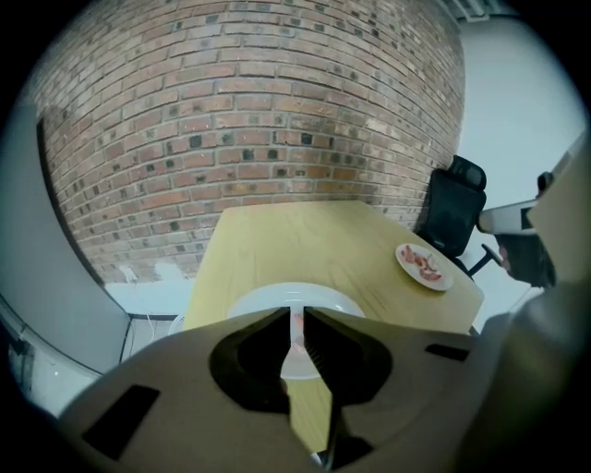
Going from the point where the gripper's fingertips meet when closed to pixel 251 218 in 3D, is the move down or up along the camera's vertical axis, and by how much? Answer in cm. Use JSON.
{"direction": "up", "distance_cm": 11.5}

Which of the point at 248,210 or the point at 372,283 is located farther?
the point at 248,210

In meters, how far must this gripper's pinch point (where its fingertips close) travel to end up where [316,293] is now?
0.10

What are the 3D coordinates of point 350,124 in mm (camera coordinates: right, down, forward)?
(208, -449, 440)

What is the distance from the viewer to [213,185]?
439 mm

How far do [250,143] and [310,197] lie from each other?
1.023ft

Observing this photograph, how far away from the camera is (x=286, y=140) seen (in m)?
0.43

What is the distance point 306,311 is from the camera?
0.10 m

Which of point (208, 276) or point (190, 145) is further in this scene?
point (190, 145)

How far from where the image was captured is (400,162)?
592 mm

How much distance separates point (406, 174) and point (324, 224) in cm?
68.5

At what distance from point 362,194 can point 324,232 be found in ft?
1.39

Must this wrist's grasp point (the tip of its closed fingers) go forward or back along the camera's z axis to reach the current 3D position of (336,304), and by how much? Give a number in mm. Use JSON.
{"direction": "forward", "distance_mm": 74}

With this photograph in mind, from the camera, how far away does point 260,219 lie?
42.4 cm

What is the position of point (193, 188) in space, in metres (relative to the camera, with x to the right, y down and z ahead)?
(-0.377, -0.178, 0.420)

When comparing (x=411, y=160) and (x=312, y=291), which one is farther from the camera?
(x=411, y=160)

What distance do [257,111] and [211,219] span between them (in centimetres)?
42.6

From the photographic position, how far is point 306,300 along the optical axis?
0.19 meters

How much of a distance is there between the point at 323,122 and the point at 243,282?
22.32 inches

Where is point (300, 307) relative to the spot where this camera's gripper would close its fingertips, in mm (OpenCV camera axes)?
(-4, 46, 78)

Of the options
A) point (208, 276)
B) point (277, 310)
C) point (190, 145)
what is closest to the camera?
point (277, 310)

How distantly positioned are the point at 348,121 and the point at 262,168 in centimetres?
38.5

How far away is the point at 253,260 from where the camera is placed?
0.27 meters

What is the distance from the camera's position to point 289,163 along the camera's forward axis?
479 mm

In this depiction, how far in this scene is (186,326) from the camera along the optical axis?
14.6cm

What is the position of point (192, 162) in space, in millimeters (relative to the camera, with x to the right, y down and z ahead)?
(-356, -257, 372)

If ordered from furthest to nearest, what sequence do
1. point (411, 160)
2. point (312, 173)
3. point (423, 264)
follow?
point (411, 160), point (312, 173), point (423, 264)
